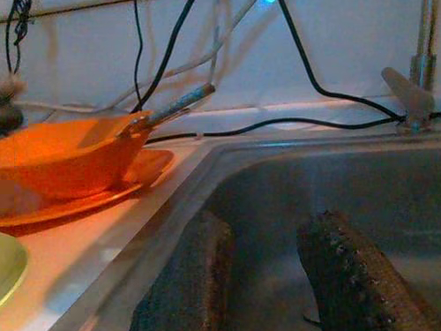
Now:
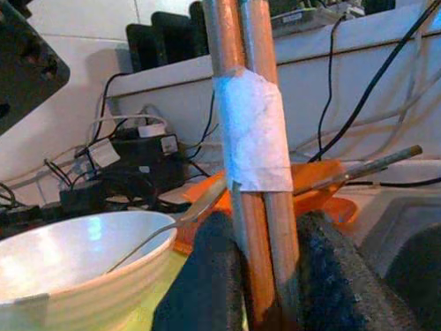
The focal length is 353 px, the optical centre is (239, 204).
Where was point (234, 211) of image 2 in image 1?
moved
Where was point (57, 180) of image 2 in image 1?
out of view
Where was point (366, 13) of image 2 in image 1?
out of view
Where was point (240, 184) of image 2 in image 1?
moved
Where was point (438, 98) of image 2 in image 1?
[245, 45]
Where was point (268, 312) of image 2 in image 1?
moved
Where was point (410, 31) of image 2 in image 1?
out of view
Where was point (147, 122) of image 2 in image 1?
out of view
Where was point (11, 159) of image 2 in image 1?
out of view
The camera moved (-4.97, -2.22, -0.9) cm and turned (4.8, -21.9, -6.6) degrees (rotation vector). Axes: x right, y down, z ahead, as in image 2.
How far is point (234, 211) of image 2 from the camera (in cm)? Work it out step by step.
In image 1: it moved, so can't triangulate
Estimated depth ~ 8.3 cm
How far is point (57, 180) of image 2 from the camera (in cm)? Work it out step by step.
In image 1: out of view, so can't triangulate
Estimated depth ~ 67.3 cm
